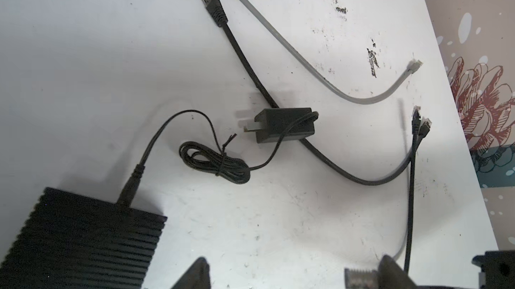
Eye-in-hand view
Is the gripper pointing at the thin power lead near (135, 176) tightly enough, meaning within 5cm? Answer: No.
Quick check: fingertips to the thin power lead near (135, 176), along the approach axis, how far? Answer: 7.4cm.
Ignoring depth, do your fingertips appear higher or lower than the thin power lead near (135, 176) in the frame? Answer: Lower.
